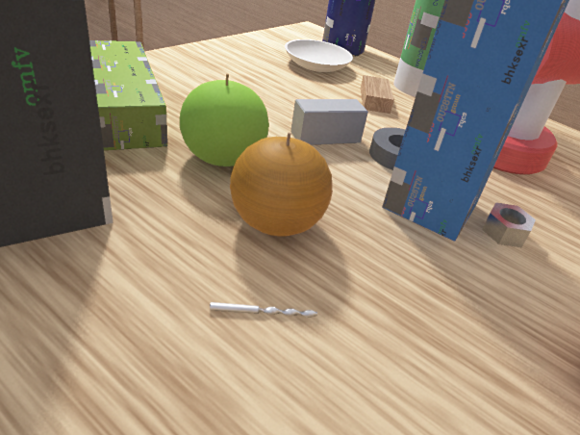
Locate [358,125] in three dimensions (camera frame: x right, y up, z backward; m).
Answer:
(0.076, 0.102, -0.521)

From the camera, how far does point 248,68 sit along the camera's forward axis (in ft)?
2.19

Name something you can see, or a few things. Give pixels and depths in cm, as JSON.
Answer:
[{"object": "nut", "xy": [506, 229], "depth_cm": 40.9}, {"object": "block", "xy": [376, 94], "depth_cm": 60.8}]

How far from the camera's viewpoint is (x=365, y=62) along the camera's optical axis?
2.499ft

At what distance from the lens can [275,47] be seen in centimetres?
75.4

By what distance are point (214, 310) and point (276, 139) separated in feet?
0.45

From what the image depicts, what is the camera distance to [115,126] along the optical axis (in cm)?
44.6

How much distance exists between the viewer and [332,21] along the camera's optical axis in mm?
743

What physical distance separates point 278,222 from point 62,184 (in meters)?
0.15

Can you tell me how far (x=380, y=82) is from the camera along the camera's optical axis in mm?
645

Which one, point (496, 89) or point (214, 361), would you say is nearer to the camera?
point (214, 361)

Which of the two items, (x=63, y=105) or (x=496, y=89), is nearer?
(x=63, y=105)

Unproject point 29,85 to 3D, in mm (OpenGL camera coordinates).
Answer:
(-153, 78, -291)

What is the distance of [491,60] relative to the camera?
32.9 centimetres

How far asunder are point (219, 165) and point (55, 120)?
15.9cm

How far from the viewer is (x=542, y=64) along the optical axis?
0.45m

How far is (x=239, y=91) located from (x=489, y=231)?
0.26 metres
